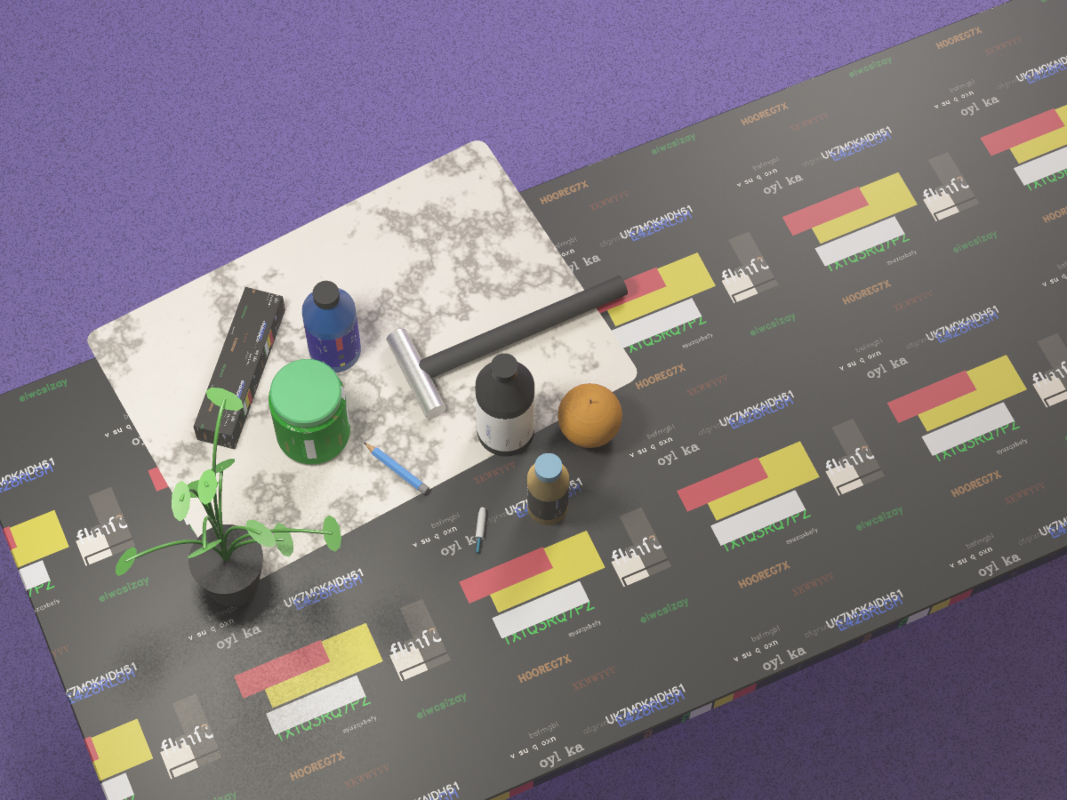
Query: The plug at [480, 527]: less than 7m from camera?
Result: Yes
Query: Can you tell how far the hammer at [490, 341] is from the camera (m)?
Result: About 2.87m
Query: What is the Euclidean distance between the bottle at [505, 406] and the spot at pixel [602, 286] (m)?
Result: About 0.25m
